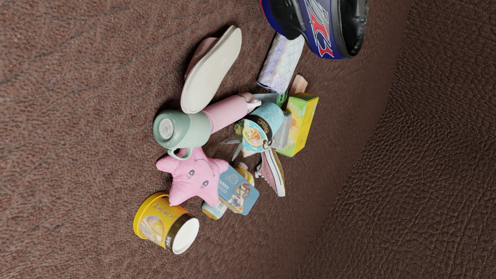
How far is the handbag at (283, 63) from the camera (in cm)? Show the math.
Edges: (301, 35), (277, 93)
Real size parallel to the image plane ≈ 19.0 cm
Size in the image = √((301 − 277)² + (93 − 35)²) = 63 px
Focal length ≈ 360 px
Depth = focal length × real size / size in the image = 360 × 19.0 / 63 = 108.6 cm
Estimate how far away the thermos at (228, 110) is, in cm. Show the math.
Edges: (210, 126), (260, 101)
Real size parallel to the image plane ≈ 14.3 cm
Size in the image = √((260 − 210)² + (126 − 101)²) = 56 px
Depth = focal length × real size / size in the image = 360 × 14.3 / 56 = 91.9 cm
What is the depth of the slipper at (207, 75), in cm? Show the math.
Edges: (235, 26), (183, 112)
Real size parallel to the image plane ≈ 22.3 cm
Size in the image = √((235 − 183)² + (112 − 26)²) = 100 px
Depth = focal length × real size / size in the image = 360 × 22.3 / 100 = 80.3 cm
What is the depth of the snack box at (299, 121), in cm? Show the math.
Edges: (305, 92), (286, 156)
Real size parallel to the image plane ≈ 24.0 cm
Size in the image = √((305 − 286)² + (156 − 92)²) = 67 px
Depth = focal length × real size / size in the image = 360 × 24.0 / 67 = 129.0 cm
